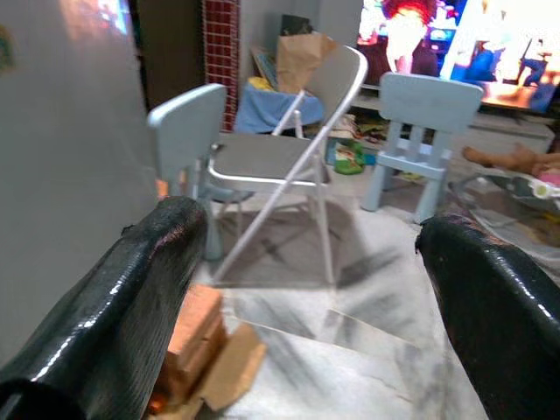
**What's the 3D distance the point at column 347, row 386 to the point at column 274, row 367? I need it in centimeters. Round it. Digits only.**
19

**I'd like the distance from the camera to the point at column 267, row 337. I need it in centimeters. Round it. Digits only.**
97

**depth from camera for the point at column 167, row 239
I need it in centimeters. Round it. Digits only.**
8

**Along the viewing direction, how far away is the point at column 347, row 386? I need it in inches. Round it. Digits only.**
35

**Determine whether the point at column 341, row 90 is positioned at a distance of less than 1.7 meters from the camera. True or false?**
True.

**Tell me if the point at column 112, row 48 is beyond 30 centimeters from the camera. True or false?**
True.

